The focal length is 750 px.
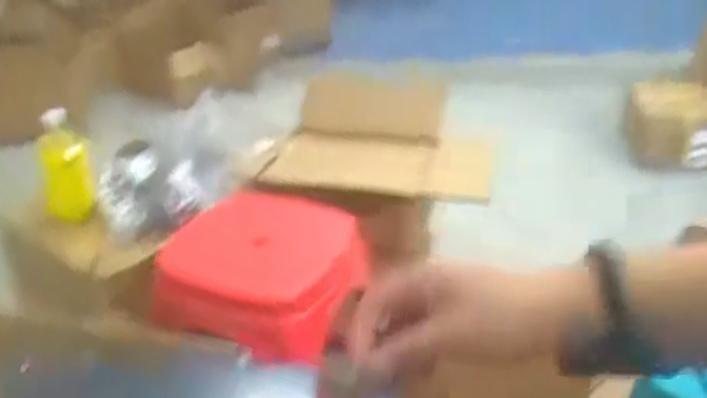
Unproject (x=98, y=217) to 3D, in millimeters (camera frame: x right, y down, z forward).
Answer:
(-447, 32, 1312)

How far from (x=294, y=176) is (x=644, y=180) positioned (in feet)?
3.242

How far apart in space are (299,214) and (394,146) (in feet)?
1.521

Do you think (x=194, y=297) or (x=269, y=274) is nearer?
(x=194, y=297)

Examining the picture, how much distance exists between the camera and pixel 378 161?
5.350 ft

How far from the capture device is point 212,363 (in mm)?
993

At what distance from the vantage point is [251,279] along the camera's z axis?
1.215 metres

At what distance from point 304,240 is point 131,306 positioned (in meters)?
0.282

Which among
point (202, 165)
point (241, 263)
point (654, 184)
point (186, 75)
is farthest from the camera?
point (186, 75)

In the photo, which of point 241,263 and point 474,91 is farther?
point 474,91

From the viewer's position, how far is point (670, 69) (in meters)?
2.140

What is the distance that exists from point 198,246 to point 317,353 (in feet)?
0.875

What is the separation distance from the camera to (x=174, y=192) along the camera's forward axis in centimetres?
131.9

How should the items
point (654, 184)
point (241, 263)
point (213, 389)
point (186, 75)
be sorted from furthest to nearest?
point (186, 75) → point (654, 184) → point (241, 263) → point (213, 389)

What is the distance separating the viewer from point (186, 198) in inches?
51.68

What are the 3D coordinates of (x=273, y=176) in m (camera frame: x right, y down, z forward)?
(-0.184, -0.051, 1.720)

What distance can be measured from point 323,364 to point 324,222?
8.82 inches

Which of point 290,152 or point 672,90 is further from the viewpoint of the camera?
point 672,90

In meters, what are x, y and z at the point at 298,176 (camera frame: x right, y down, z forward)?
(-0.126, -0.051, 1.720)

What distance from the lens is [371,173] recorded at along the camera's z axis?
167.6 centimetres

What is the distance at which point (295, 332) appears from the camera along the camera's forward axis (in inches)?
41.99

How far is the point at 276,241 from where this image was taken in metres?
1.195

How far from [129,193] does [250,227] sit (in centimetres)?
27.9
